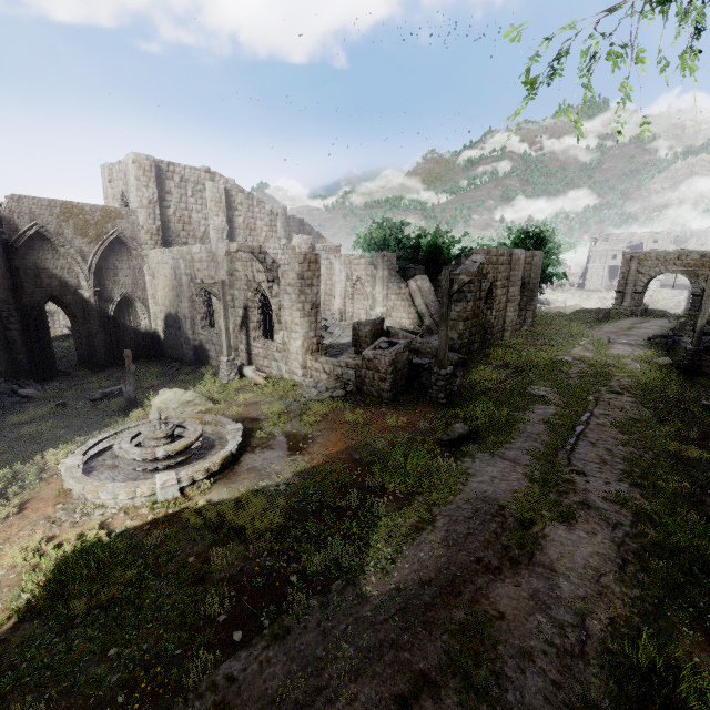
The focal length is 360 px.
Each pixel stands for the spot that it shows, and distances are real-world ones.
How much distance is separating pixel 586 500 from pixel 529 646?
3.92 metres

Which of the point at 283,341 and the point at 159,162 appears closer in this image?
the point at 283,341

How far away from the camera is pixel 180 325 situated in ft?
76.7

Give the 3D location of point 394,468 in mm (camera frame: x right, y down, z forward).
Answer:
(956, 2760, 8617)

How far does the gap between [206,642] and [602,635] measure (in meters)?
5.43

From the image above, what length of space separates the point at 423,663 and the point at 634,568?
4.01 metres

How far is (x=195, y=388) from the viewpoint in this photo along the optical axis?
1502 cm

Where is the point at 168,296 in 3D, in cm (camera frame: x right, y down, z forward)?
(-1240, -386, 2355)

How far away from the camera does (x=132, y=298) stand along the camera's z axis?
24.0m

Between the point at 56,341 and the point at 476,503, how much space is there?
4146 cm

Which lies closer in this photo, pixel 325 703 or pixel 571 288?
pixel 325 703

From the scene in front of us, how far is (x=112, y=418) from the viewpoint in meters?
13.0

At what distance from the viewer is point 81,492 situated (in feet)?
25.2

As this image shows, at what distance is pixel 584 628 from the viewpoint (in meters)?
4.96

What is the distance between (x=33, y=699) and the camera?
4312 millimetres

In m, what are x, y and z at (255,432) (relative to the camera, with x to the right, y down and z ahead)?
(-3.10, 2.41, 11.08)

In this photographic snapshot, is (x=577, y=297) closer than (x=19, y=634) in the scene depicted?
No

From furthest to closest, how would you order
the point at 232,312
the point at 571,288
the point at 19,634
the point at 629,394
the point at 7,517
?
the point at 571,288 > the point at 232,312 > the point at 629,394 > the point at 7,517 > the point at 19,634

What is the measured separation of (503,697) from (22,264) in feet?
86.4

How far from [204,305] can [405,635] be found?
20.6 metres

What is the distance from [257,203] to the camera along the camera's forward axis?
3047 cm

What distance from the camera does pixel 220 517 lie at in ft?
24.1

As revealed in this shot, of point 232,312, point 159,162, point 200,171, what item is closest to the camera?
point 232,312
